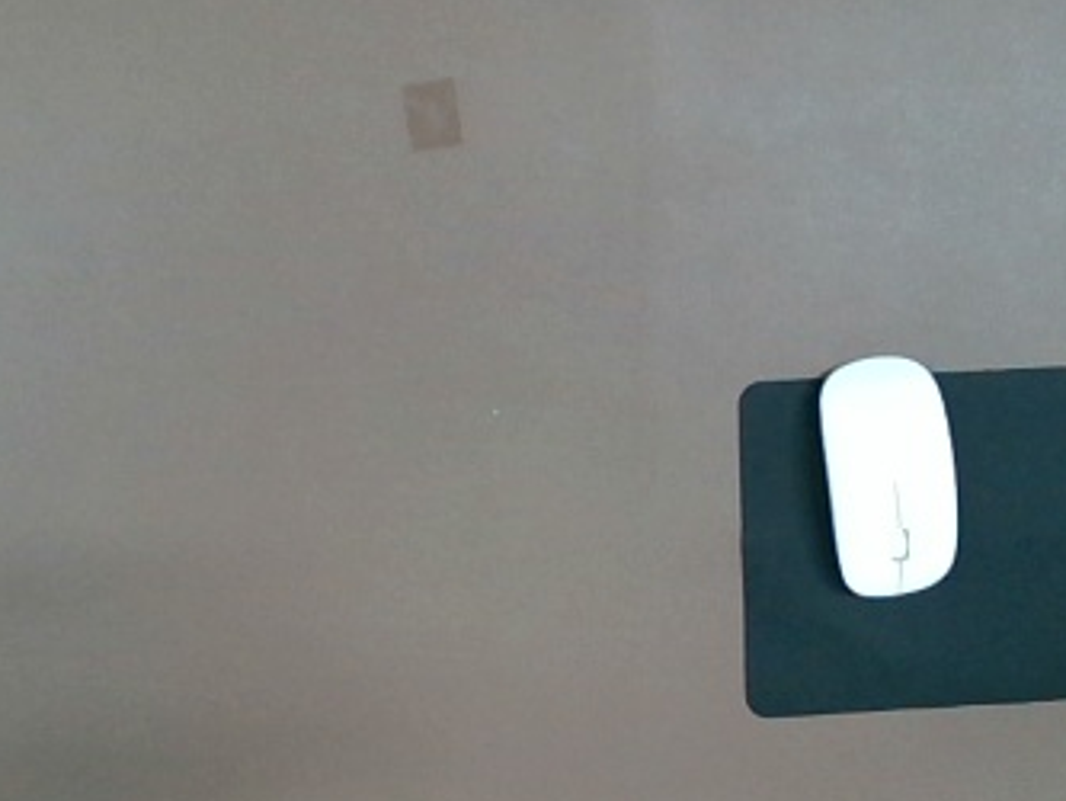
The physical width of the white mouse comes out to 57 millimetres.
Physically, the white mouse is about 111 millimetres in length.
